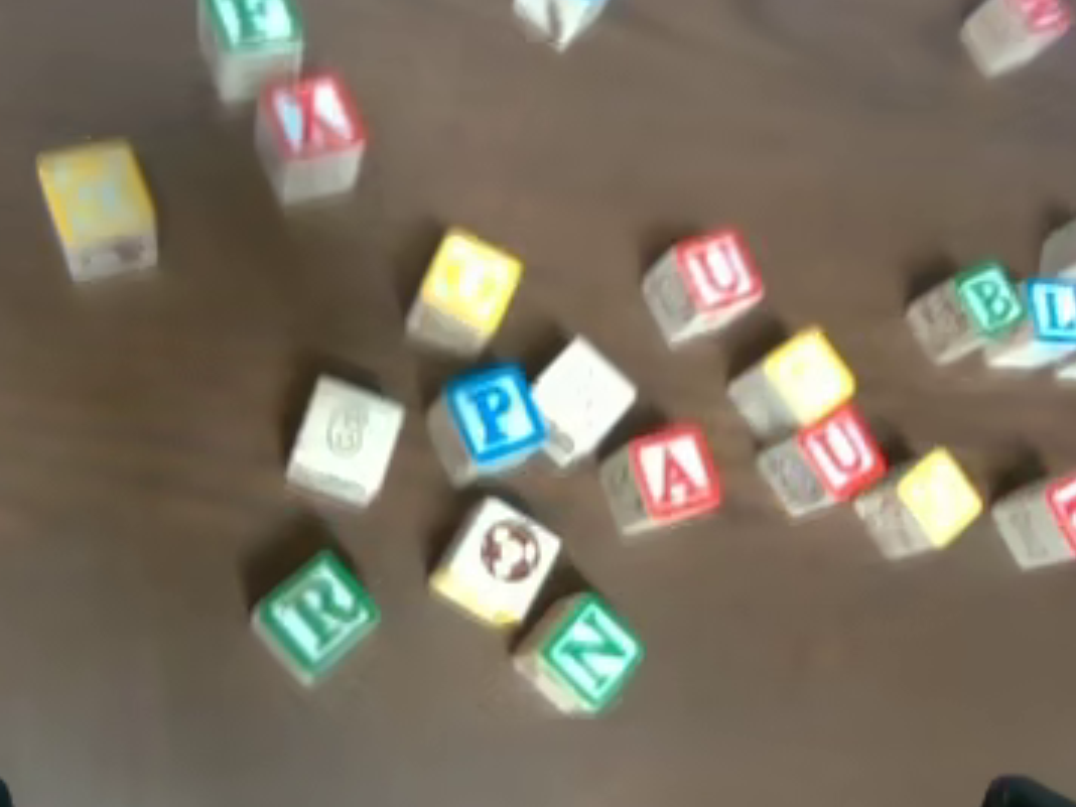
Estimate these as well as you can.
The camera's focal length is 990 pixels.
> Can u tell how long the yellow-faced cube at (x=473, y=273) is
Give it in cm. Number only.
4.1
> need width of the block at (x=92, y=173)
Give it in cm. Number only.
2.9
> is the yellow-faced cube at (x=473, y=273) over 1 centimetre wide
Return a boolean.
True
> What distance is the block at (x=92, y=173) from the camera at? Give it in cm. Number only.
31.5
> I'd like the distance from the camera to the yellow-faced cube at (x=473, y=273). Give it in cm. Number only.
34.5
